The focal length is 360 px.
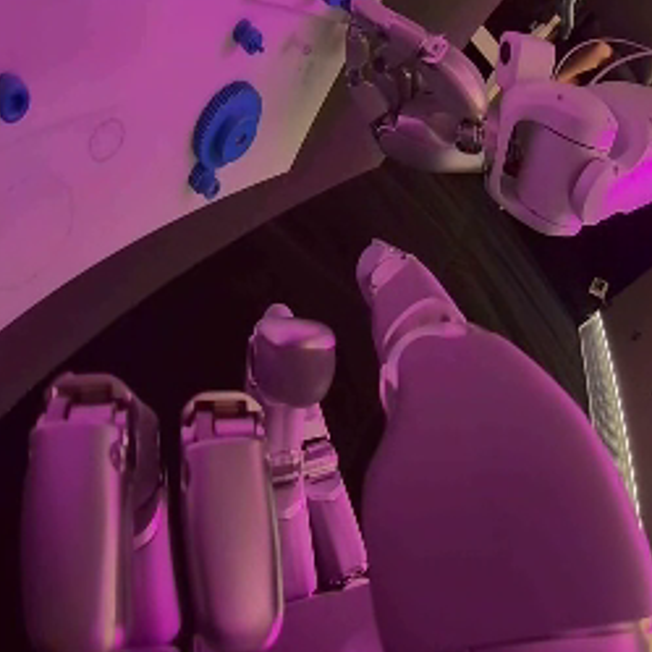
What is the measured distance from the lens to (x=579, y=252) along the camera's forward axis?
224.7 cm

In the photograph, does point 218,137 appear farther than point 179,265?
No

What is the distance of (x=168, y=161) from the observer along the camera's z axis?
0.236 m

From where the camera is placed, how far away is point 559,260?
2.325 m

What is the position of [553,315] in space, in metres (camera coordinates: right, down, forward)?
(1.635, -0.099, 2.219)

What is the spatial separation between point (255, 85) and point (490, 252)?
1.959m

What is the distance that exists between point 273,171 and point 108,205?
21.4 centimetres

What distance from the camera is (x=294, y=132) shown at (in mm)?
367

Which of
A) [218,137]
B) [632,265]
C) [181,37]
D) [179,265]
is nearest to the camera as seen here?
[181,37]

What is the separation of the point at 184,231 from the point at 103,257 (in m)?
0.102

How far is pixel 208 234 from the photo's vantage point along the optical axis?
377mm

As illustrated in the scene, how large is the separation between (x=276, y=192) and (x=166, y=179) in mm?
217

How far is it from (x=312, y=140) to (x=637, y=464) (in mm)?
1831

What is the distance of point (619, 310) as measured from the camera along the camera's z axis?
2.046 meters

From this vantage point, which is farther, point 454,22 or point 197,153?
point 454,22

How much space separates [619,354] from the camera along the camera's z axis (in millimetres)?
1780

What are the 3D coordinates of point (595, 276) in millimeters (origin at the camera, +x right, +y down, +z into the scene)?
(2059, -372, 2225)

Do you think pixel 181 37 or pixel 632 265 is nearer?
pixel 181 37

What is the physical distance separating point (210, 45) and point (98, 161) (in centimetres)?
8.6

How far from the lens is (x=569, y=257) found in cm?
228.7

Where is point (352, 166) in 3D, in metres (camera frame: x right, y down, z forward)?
(0.044, -0.236, 0.632)

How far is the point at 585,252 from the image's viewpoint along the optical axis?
2231mm

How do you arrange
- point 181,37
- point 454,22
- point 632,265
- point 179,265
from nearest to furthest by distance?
1. point 181,37
2. point 179,265
3. point 454,22
4. point 632,265
